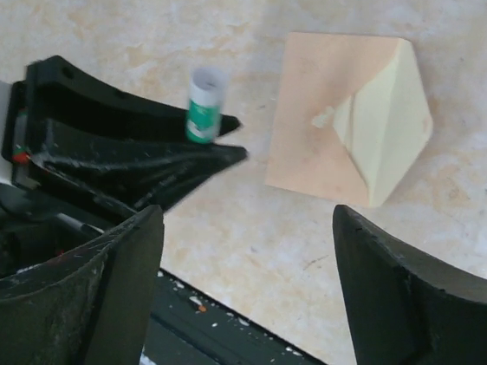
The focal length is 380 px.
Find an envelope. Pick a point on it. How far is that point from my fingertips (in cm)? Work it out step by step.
Where the fingertips would meet: pixel (248, 211), depth ≈ 14.9 cm
Envelope: pixel (351, 135), depth ≈ 36.7 cm
Forward = object depth − fingertip depth = 36.7 − 14.9 = 21.8 cm
Right of the fingertips ≈ 9.5 cm
Down from the fingertips ≈ -4.4 cm
Total distance = √(forward² + right² + down²) = √(21.8² + 9.5² + (-4.4)²) = 24.2 cm
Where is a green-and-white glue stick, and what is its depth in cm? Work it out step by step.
Location: (208, 81)
Edges: (189, 103), (221, 106)
Size in pixels = √((221 − 189)² + (106 − 103)²) = 32 px
Actual size ≈ 1.8 cm
Distance from the camera = focal length × actual size ÷ size in pixels = 380 × 1.8 ÷ 32 = 21.4 cm
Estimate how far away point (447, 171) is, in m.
0.33
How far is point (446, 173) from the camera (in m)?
0.33
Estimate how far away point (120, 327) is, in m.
0.10
